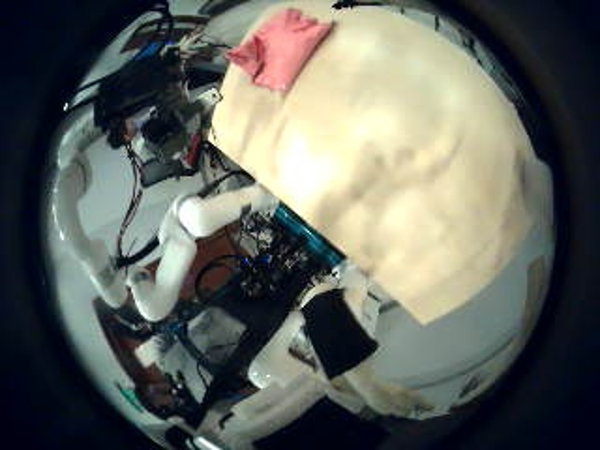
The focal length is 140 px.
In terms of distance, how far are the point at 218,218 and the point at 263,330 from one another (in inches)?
23.88

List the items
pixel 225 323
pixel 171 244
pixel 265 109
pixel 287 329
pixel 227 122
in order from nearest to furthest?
pixel 287 329, pixel 171 244, pixel 265 109, pixel 227 122, pixel 225 323

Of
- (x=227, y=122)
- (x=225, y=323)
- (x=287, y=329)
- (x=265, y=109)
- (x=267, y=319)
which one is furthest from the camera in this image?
(x=267, y=319)

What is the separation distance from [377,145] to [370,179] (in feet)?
0.27

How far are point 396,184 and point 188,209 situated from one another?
51.1cm

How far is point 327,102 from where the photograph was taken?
279mm

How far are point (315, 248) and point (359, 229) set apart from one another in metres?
0.21

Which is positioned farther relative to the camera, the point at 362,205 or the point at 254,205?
the point at 254,205

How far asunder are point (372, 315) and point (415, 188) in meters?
1.29

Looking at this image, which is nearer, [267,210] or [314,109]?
[314,109]

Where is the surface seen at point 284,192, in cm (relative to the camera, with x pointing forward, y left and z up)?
(45.2, 3.8, 9.5)

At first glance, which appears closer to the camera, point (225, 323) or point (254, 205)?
point (254, 205)

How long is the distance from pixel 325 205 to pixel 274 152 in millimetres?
228

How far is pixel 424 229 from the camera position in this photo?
0.869 feet

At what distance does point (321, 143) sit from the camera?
331 millimetres

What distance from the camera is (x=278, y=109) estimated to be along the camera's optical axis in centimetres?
34.9

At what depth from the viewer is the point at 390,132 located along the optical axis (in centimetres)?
23.7

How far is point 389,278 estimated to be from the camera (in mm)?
358

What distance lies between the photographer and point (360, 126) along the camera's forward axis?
0.875ft

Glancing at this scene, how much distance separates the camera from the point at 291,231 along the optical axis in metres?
0.56

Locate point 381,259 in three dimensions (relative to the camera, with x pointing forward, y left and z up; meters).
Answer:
(0.354, -0.243, -0.109)

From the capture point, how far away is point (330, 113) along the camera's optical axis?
28.7 centimetres

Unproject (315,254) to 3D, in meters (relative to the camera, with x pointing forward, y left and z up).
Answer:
(0.538, -0.079, -0.128)
